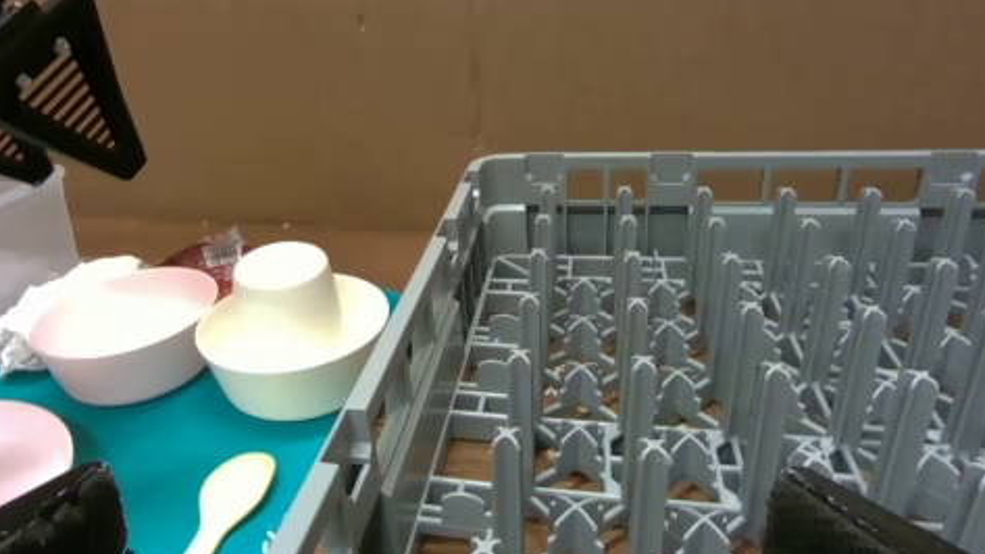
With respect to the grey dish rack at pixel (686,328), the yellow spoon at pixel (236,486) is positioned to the left in the frame.
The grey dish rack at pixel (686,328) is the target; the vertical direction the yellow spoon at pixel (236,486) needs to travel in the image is up.
